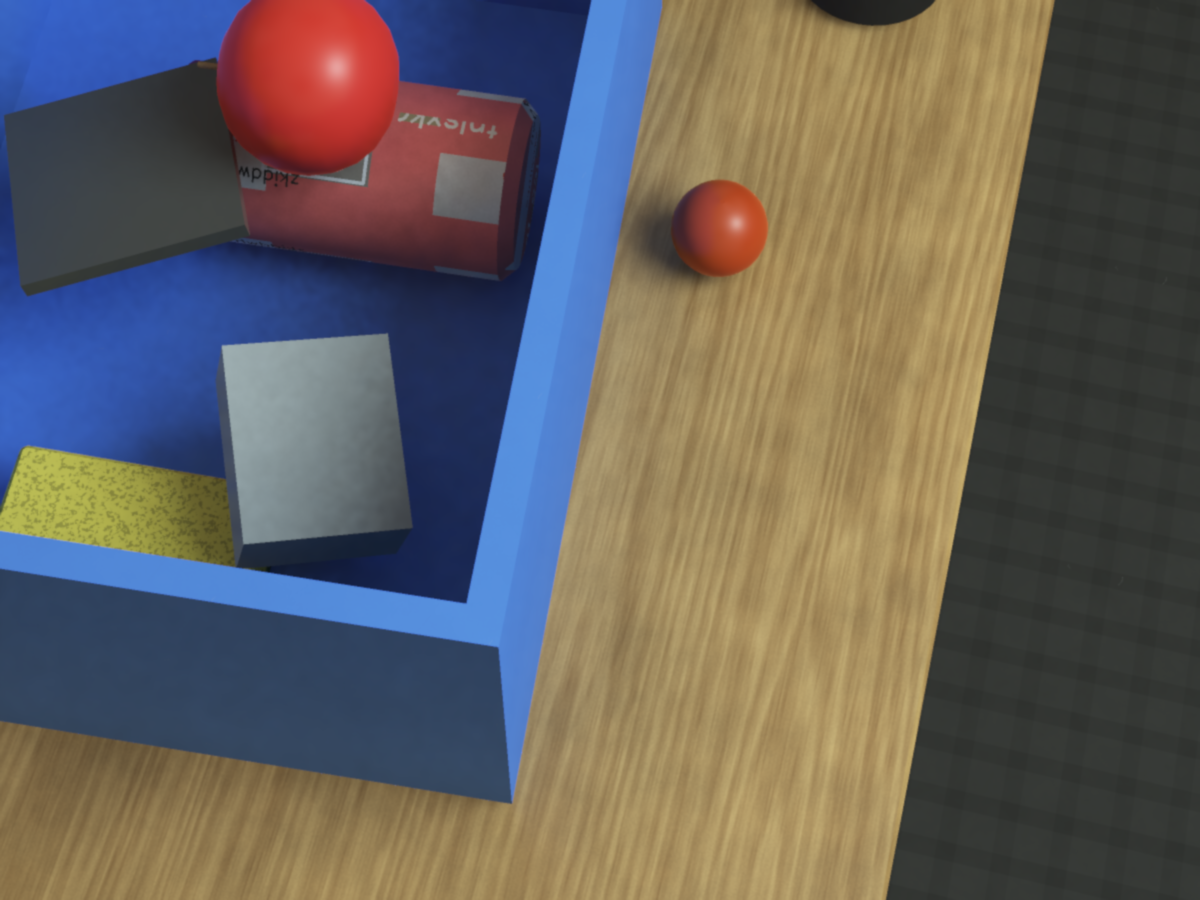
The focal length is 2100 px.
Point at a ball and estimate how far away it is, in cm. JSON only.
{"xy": [719, 228], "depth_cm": 90.7}
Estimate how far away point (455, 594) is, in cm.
86.8
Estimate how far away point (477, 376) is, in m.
0.91
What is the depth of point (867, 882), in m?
0.82
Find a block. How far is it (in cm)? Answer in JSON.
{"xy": [312, 450], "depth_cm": 80.3}
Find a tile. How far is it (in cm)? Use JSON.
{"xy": [122, 178], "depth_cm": 85.7}
